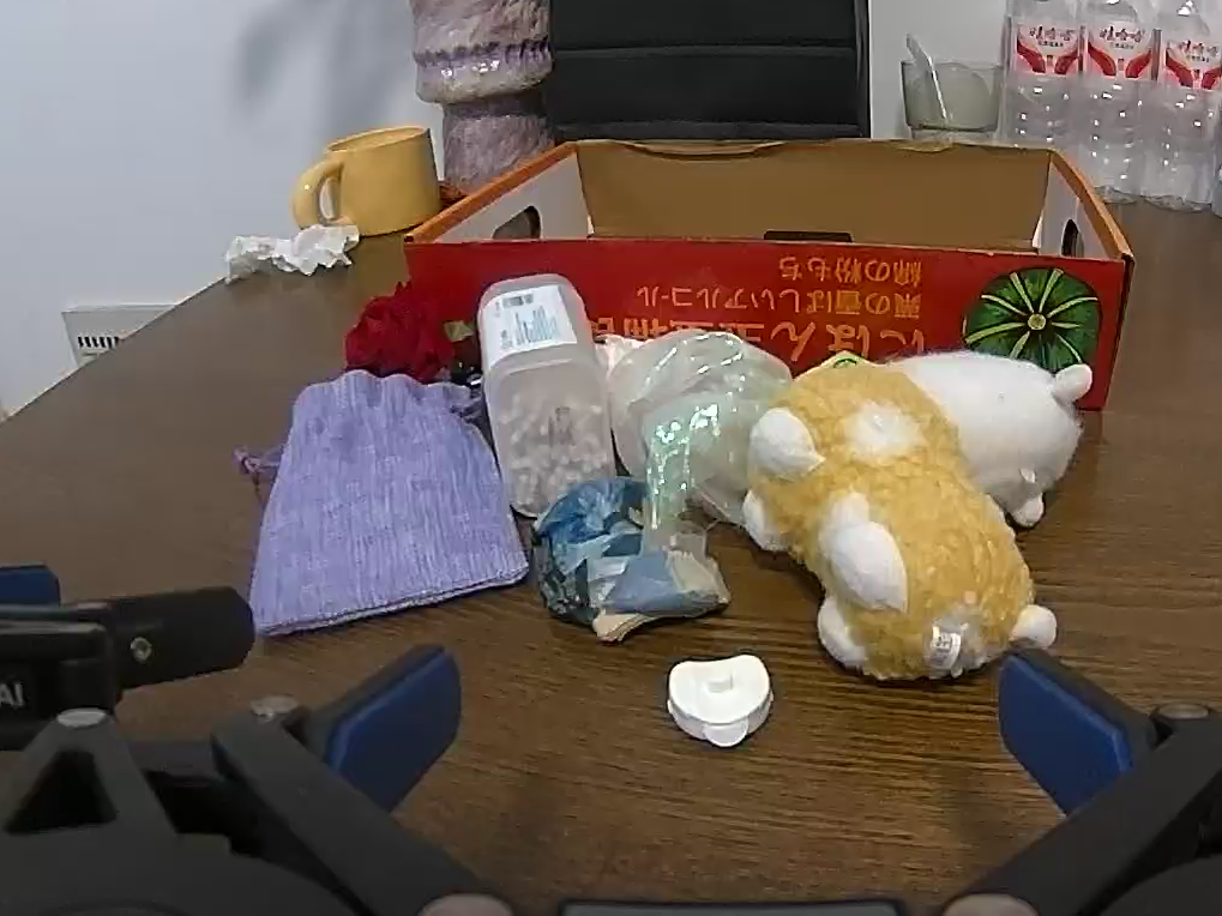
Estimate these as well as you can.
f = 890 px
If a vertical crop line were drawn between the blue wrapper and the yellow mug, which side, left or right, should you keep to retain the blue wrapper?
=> Right.
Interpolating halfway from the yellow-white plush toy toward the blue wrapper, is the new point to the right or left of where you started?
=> Left.
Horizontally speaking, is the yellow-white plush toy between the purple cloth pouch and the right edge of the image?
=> Yes.
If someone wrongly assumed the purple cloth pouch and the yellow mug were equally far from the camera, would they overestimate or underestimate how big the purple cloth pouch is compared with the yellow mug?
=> Overestimate.
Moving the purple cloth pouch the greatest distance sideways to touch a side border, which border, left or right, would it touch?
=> Right.
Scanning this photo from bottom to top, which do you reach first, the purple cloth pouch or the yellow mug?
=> The purple cloth pouch.
